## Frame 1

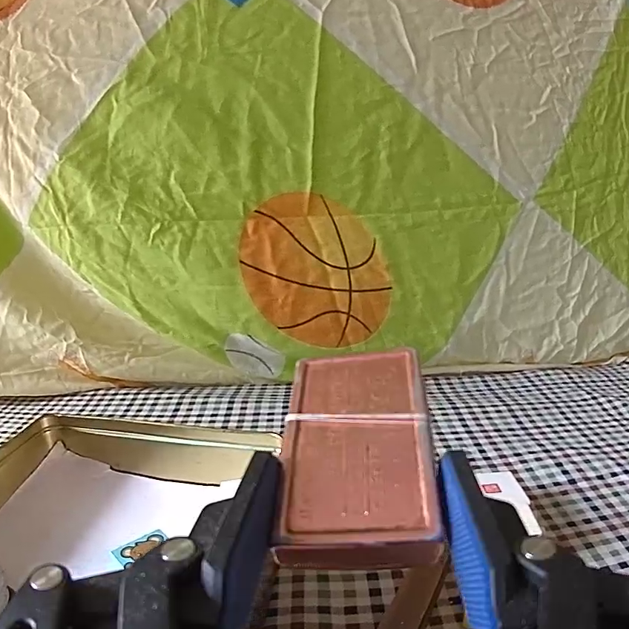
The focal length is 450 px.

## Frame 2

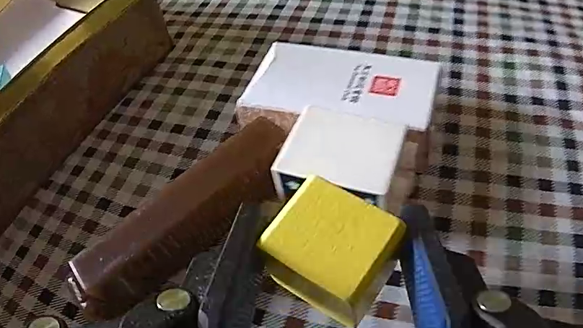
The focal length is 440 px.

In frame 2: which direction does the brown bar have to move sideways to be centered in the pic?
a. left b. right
b
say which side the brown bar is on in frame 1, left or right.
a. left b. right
b
